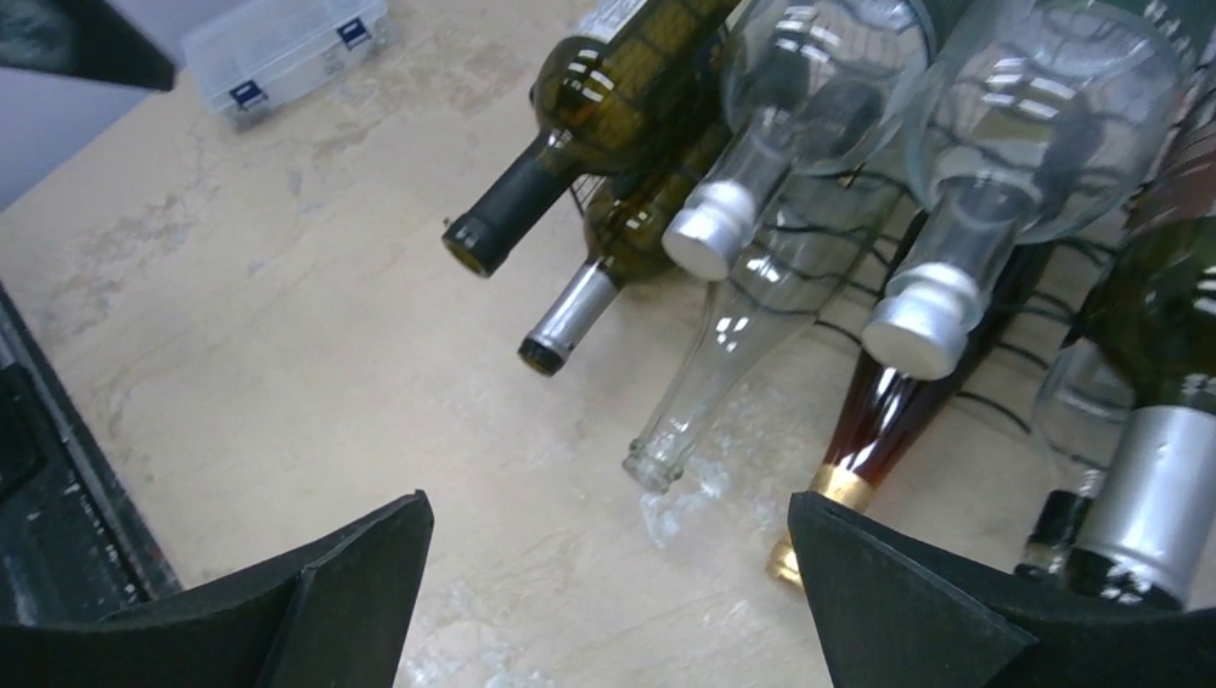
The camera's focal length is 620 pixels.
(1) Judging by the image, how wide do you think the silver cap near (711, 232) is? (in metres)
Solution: The silver cap near (711, 232): about 0.030 m.
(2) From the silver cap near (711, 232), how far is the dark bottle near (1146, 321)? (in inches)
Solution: Somewhere around 6.1 in.
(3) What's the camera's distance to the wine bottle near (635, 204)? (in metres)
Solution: 0.387 m.
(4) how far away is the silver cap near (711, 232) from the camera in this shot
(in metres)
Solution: It's roughly 0.254 m from the lens.
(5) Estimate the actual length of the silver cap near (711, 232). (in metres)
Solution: I make the silver cap near (711, 232) about 0.042 m.
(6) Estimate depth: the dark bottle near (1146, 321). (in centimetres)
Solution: It's about 21.4 cm away.
